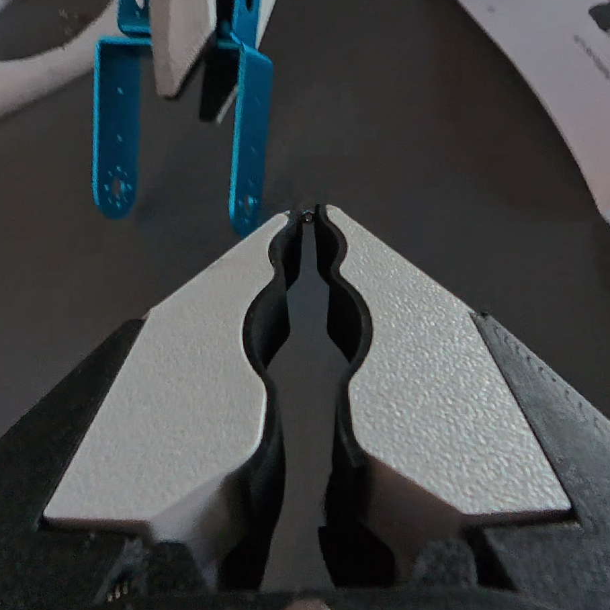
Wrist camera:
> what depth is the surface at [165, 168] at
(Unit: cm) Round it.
22 cm.
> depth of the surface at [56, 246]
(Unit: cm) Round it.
22 cm.
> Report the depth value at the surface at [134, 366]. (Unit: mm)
87 mm.
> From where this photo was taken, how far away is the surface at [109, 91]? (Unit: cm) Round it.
19 cm.
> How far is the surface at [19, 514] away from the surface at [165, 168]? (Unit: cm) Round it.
18 cm.
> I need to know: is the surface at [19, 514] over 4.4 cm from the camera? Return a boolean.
True
